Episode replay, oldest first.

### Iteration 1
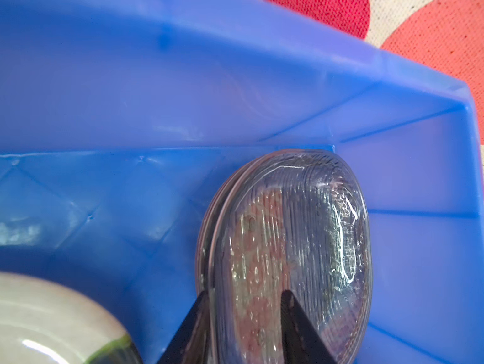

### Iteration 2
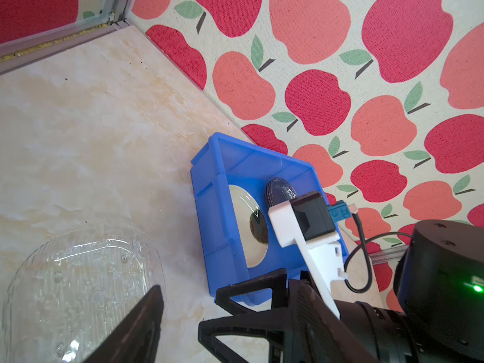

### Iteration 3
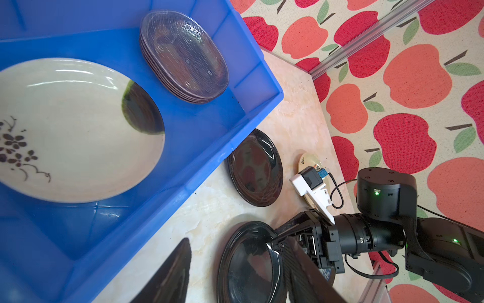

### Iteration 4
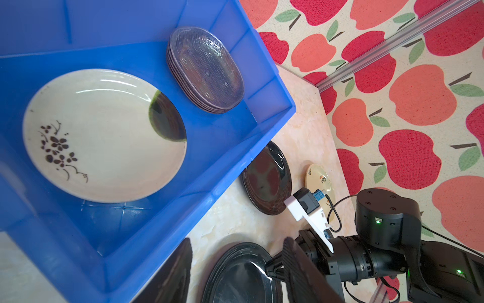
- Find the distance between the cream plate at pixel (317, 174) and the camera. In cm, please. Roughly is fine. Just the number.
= 51
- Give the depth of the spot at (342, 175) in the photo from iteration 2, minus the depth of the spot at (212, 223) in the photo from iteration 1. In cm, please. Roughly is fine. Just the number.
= 58
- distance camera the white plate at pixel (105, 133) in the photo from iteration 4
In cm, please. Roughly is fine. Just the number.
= 20
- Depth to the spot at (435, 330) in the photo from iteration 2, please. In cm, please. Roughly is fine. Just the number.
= 14
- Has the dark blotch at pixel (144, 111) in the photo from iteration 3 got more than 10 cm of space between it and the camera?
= Yep.
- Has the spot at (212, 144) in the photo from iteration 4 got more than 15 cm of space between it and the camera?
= Yep.
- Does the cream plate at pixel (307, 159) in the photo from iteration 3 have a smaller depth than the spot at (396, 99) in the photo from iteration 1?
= Nope.
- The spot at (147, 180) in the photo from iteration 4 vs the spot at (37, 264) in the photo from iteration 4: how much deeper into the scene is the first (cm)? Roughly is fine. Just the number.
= 12
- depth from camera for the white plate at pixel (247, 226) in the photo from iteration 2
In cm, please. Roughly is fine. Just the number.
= 42
